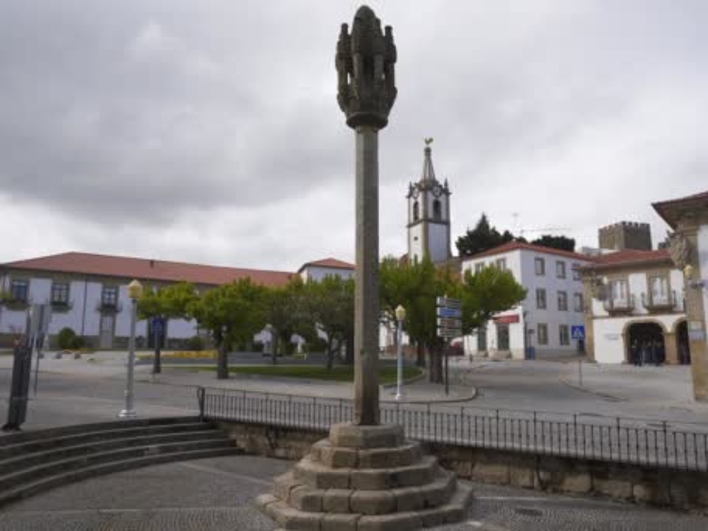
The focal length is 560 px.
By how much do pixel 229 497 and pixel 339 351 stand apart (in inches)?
1280

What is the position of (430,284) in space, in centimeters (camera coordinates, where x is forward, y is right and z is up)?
(2770, 384, -97)

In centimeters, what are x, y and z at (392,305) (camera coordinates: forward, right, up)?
(2836, 195, -201)

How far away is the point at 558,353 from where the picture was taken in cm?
4746

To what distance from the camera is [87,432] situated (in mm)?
11889

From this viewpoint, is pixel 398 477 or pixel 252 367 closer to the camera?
pixel 398 477

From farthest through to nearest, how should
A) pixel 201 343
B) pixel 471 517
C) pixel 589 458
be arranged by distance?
pixel 201 343
pixel 589 458
pixel 471 517

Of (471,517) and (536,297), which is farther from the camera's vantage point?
(536,297)

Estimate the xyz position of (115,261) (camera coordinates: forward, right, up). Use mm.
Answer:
(61332, -25336, 413)

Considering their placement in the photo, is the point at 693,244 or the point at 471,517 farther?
the point at 693,244

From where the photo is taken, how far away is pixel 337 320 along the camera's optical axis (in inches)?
1195

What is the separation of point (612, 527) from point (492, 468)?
2795 millimetres

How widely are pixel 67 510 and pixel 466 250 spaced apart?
206ft

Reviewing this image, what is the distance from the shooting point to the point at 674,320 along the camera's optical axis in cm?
3635

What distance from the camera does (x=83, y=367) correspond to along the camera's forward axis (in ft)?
111

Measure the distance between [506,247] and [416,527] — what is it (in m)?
43.6

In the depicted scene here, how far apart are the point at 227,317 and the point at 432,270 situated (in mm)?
10631

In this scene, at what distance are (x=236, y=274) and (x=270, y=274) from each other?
16.6 feet

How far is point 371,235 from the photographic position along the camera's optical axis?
29.5 ft

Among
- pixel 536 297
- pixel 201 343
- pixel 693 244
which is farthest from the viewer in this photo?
pixel 201 343

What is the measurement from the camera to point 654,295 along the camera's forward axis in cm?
3701

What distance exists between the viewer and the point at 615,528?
23.8ft

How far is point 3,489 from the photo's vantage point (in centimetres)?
888
